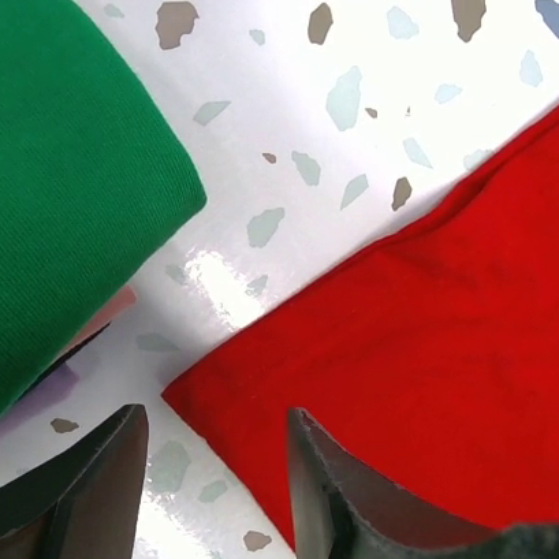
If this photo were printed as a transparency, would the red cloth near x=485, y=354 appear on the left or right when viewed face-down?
Left
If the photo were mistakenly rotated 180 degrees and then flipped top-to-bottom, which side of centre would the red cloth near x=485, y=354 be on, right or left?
Left
